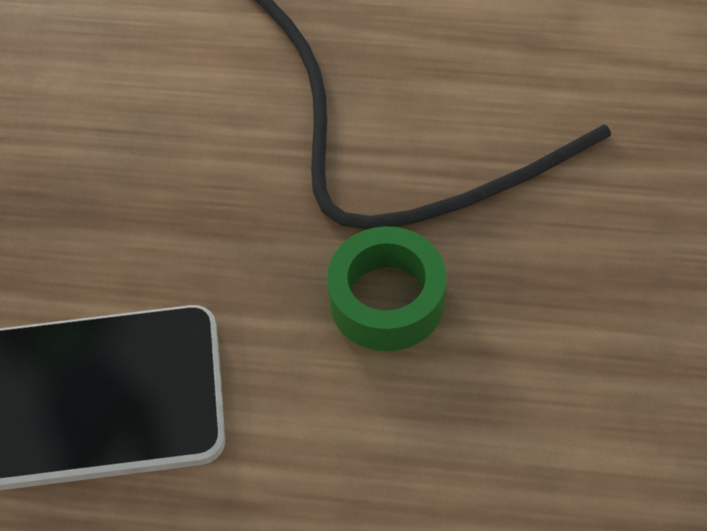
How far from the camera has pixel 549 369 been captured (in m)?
0.531

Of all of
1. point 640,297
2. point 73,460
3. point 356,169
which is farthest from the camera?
point 356,169

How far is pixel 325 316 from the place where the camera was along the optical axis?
1.799 feet

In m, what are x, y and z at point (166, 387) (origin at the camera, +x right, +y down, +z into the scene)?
(-0.075, 0.049, 0.524)

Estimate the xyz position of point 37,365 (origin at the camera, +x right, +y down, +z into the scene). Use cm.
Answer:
(-12.8, 4.0, 53.2)

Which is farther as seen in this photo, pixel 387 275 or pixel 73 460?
pixel 387 275

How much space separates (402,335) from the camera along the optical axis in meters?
0.529

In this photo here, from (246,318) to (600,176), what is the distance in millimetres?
169

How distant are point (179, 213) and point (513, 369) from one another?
0.163 meters

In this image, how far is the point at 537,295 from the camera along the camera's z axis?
0.550 meters

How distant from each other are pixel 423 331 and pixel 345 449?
0.058 m

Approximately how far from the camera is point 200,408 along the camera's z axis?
1.703 feet

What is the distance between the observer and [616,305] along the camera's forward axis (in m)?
0.546

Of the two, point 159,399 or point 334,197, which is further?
point 334,197

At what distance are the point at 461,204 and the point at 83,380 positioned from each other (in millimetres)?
176

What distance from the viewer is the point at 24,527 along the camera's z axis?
504 millimetres

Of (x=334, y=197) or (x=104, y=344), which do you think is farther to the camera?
(x=334, y=197)

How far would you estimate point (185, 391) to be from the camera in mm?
523

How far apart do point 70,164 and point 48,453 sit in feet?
0.477

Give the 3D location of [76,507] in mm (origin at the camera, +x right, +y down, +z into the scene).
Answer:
(-107, 93, 508)

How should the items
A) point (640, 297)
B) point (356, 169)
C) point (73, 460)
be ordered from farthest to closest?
1. point (356, 169)
2. point (640, 297)
3. point (73, 460)

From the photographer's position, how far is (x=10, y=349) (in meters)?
0.536

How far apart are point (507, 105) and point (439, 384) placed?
14.6 cm
